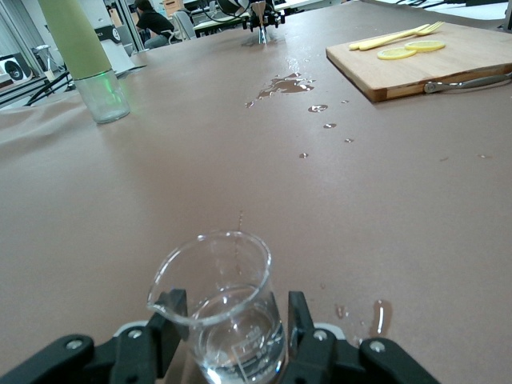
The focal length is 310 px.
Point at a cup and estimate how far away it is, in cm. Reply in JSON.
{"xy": [212, 287], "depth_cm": 16.6}
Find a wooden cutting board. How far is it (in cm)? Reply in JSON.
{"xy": [475, 52], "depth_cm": 41.8}
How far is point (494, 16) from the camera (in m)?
0.645
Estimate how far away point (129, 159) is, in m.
0.402
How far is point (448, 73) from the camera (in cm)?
37.3
